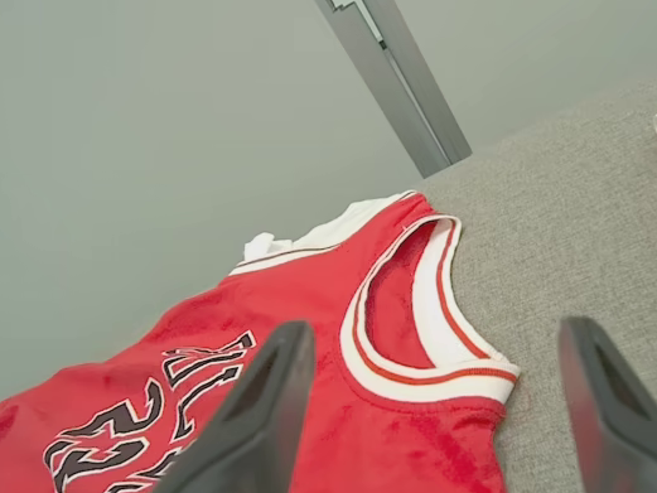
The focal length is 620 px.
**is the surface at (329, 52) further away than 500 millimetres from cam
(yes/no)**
yes

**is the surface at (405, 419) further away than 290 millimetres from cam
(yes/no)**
no

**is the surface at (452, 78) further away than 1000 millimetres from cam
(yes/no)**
no

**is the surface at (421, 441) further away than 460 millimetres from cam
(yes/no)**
no

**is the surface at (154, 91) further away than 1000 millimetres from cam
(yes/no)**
no

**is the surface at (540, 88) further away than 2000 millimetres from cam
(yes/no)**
no

